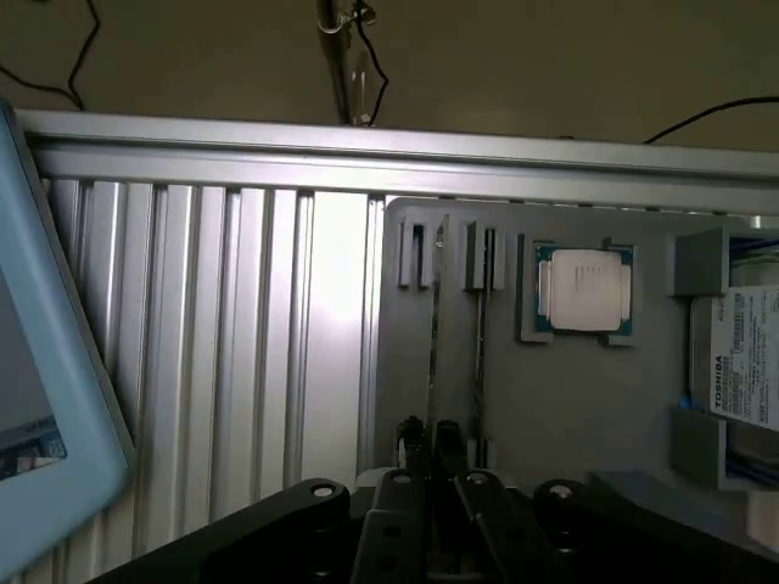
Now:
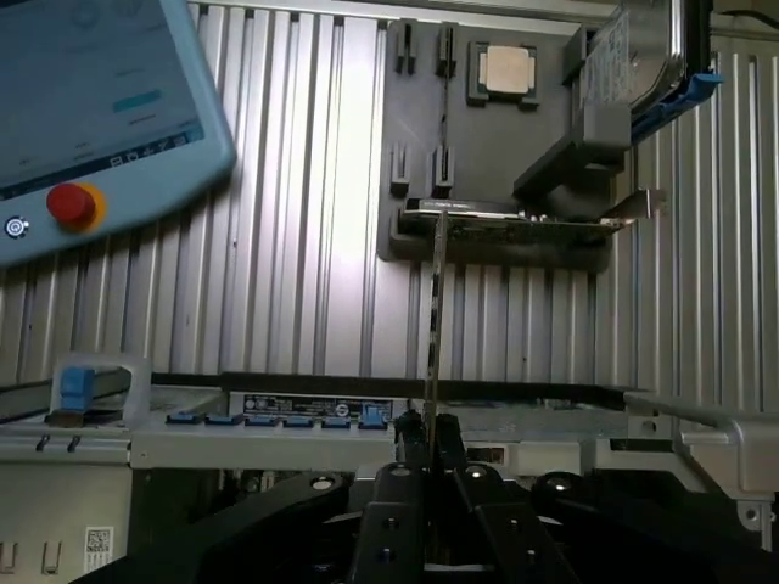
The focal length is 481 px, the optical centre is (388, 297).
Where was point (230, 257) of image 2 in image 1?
out of view
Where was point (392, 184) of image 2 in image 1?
hidden
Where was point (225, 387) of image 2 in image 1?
out of view
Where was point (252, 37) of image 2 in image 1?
[166, 226]
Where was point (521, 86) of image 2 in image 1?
[608, 321]
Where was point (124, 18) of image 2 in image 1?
out of view
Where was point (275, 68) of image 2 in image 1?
[203, 282]
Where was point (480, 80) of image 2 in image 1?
[539, 310]
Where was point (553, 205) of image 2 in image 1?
hidden
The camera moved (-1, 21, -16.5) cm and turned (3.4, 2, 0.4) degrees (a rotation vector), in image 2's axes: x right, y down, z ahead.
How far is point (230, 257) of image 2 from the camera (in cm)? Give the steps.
Match in image 1: out of view, so can't triangulate
Estimated depth ≈ 40.4 cm
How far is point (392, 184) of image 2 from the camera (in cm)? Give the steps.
Match in image 1: hidden, so can't triangulate
Estimated depth ≈ 39.5 cm
